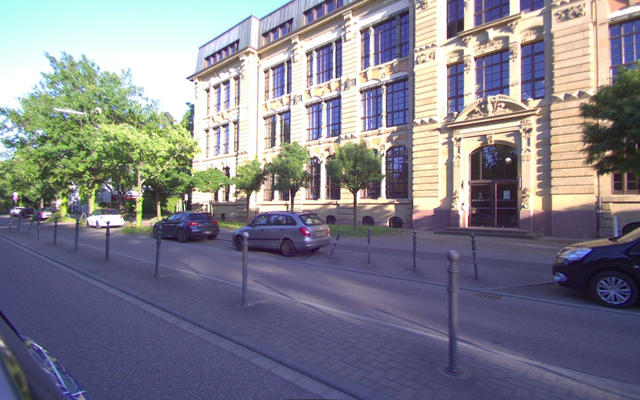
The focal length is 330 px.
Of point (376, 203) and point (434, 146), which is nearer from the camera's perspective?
point (434, 146)

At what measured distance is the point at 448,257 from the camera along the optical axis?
33.2ft

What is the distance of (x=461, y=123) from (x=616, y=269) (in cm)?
1494

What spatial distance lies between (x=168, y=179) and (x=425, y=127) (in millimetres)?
26348

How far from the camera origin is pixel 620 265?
5.75 meters

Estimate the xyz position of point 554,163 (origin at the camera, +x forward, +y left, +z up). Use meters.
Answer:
(16.34, -11.78, 1.68)

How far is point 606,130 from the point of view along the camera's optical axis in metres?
10.4

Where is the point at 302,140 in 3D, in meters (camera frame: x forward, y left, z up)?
(28.64, 1.09, 4.90)

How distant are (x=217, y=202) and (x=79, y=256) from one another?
84.8 ft

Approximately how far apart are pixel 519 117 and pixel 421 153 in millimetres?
5458

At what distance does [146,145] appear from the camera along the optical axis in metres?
21.1

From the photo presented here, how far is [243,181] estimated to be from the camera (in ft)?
77.5

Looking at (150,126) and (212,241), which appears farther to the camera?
(150,126)

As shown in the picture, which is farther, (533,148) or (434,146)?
(434,146)

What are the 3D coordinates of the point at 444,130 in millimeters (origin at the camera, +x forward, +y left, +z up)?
(20143, -7811, 4004)

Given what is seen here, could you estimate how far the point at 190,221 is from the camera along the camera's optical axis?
15363mm

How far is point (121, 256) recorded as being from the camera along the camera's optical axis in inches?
382

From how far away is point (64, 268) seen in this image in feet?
24.9

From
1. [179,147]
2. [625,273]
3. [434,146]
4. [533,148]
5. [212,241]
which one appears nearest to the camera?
[625,273]

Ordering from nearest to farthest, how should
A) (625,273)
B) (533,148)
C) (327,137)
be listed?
(625,273) < (533,148) < (327,137)

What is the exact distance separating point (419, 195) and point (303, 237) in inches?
486

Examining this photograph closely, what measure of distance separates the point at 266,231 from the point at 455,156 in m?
13.2

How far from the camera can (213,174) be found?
90.6 ft
